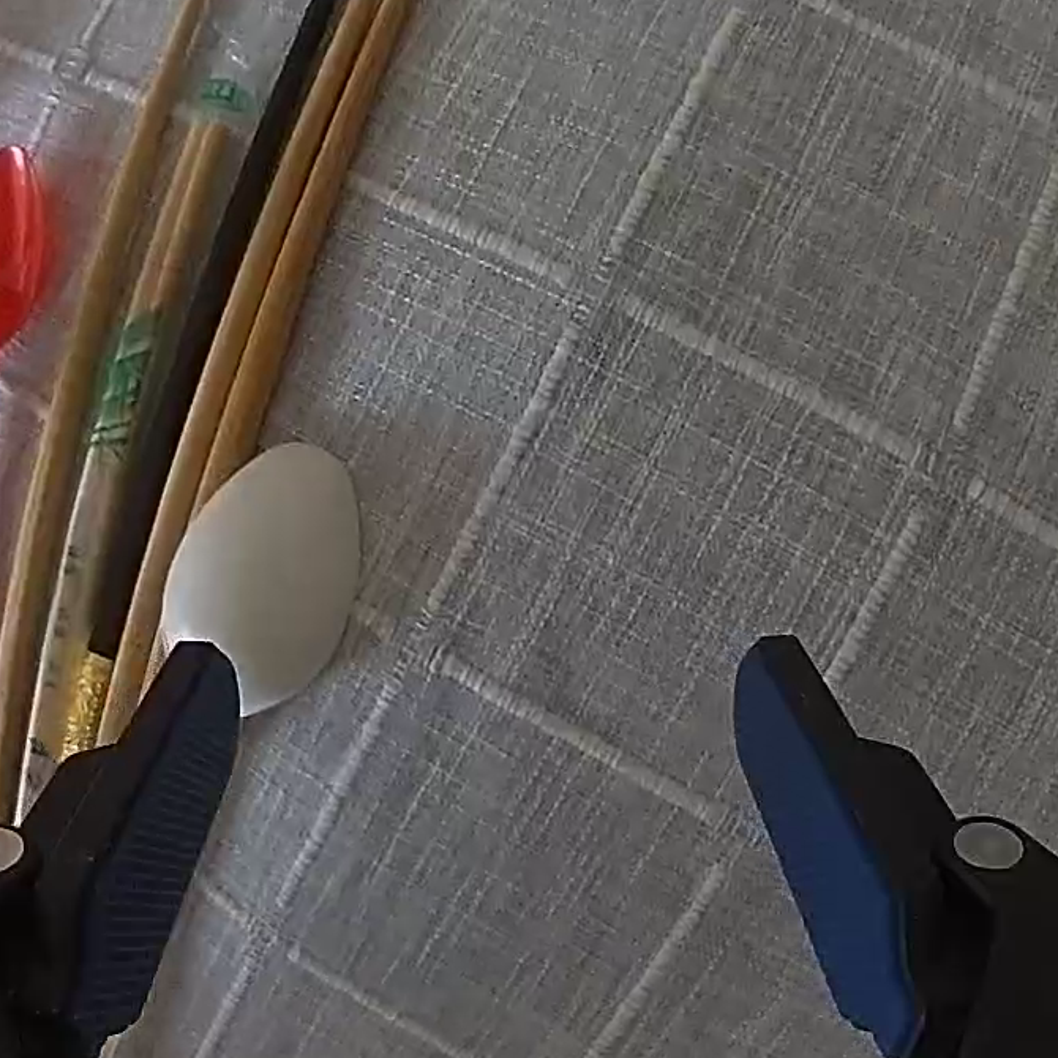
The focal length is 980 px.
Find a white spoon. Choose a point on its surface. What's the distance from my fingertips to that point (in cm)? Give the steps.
Where the fingertips would meet: at (499, 677), depth ≈ 12.9 cm
White spoon: at (262, 561), depth ≈ 17.8 cm
Ahead = object depth − fingertip depth = 17.8 − 12.9 = 4.9 cm
Right of the fingertips ≈ -4.4 cm
Down from the fingertips ≈ -0.8 cm
Distance = √(ahead² + right² + down²) = √(4.9² + (-4.4)² + (-0.8)²) = 6.6 cm
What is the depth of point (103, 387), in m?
0.197
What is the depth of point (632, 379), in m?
0.174
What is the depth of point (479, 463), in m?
0.178
